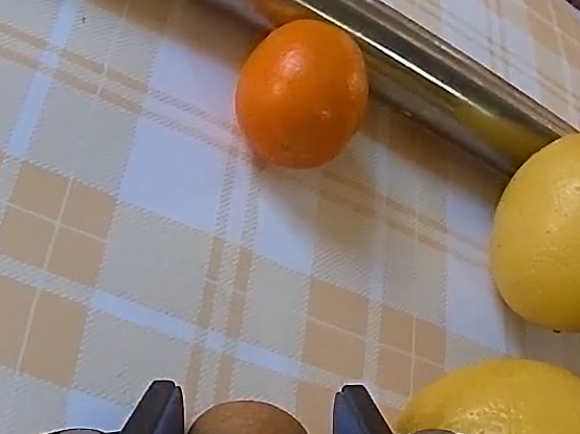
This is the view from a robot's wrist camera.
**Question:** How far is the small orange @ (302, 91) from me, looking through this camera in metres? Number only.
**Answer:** 0.197

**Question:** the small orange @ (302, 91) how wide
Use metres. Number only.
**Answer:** 0.035

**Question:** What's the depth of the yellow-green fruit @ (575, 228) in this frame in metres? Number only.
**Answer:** 0.211

